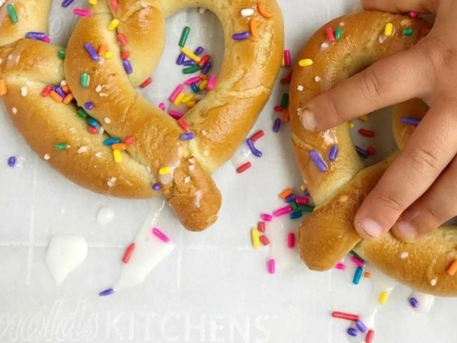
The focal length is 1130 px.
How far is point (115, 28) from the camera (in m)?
0.375
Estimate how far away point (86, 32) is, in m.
0.374
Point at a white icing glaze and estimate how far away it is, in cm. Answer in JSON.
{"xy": [145, 250], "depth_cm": 37.9}
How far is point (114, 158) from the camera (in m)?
0.367
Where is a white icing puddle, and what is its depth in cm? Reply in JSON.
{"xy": [65, 255], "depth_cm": 37.9}
